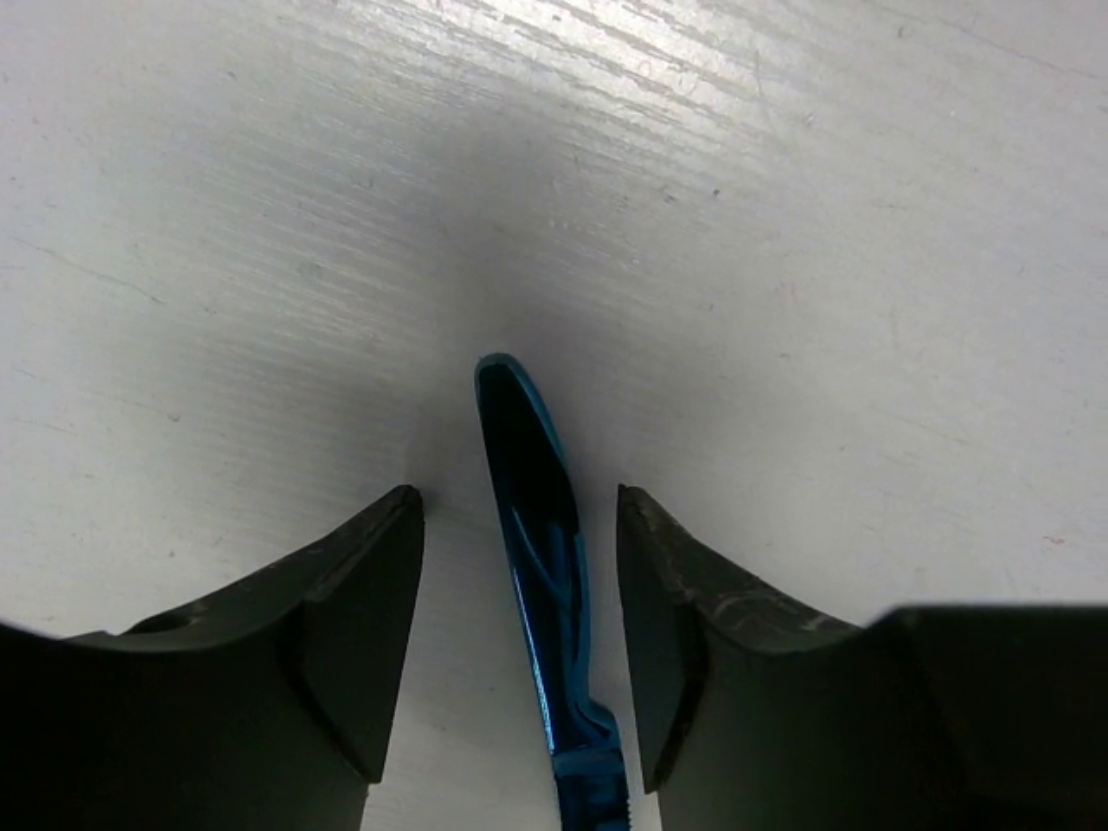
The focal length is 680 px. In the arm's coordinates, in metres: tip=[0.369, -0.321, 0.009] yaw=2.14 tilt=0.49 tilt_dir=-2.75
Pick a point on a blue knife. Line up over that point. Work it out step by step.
Blue knife: pixel (537, 506)
Where the gripper would land: (516, 498)
Gap right in the picture ≈ 0.004 m
Gap up in the picture ≈ 0.000 m
Picture right, in the arm's axes = (cos(yaw), sin(yaw)) = (cos(2.14), sin(2.14)) = (-0.539, 0.842)
Picture up, in the arm's axes = (-sin(yaw), cos(yaw)) = (-0.842, -0.539)
Move = gap right × picture right + gap up × picture up = 0.004 × (-0.539, 0.842) + 0.000 × (-0.842, -0.539) = (-0.002, 0.003) m
New position = tip + move = (0.369, -0.321) + (-0.002, 0.003) = (0.367, -0.318) m
Length of the move = √((-0.002)² + 0.003²) = 0.004 m
Lined up already (within 0.02 m)? 0.004 < 0.02, so yes
